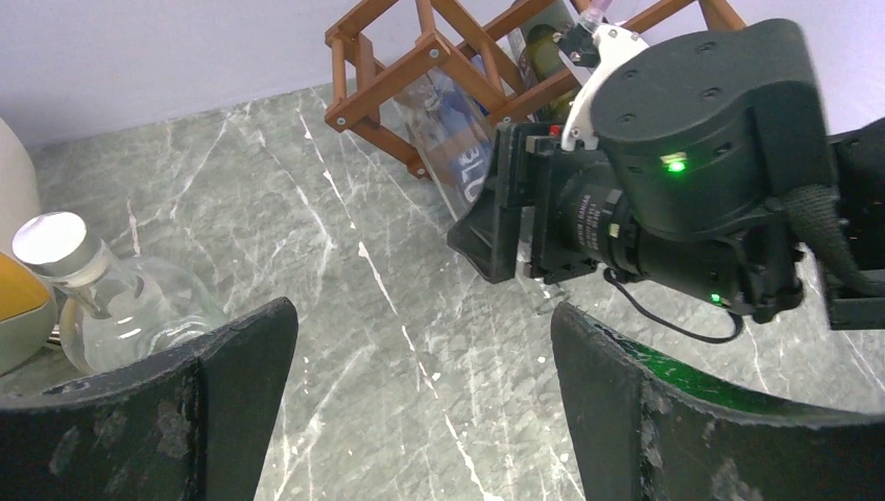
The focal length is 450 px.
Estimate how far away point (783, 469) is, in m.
0.052
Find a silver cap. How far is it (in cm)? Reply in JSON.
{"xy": [56, 245], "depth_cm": 22.4}
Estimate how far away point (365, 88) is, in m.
0.403
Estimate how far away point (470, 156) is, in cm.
39.9
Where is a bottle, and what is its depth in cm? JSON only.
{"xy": [139, 308], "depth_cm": 29.2}
